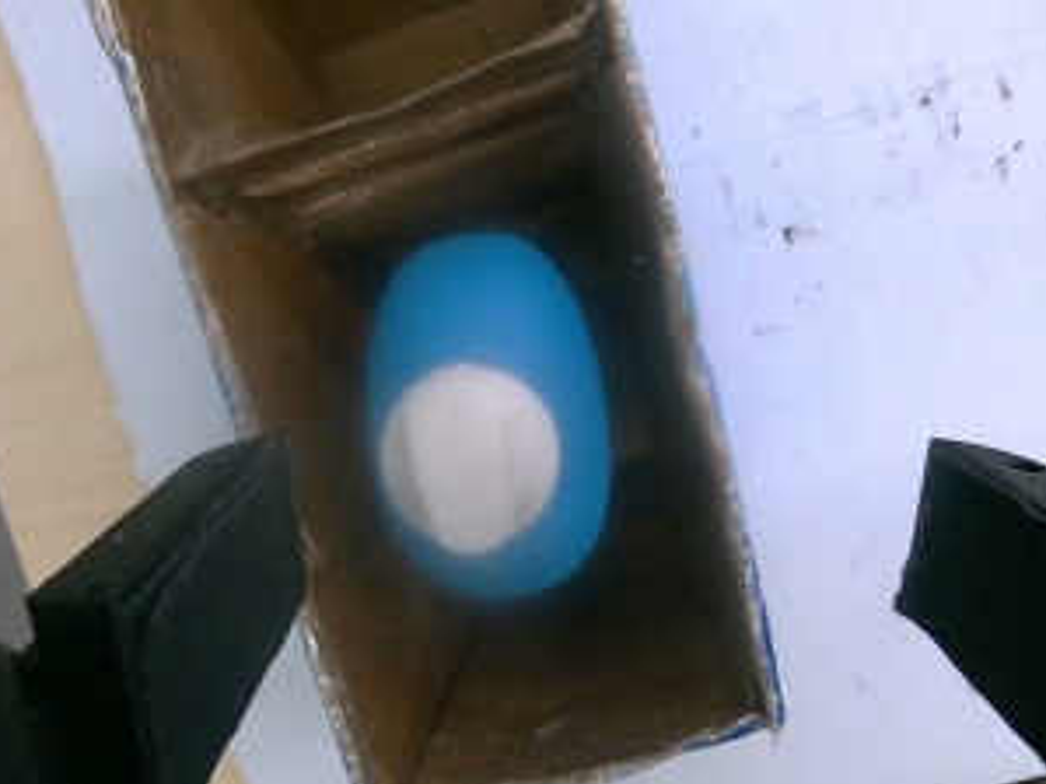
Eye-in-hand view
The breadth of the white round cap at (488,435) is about 3.2 centimeters.
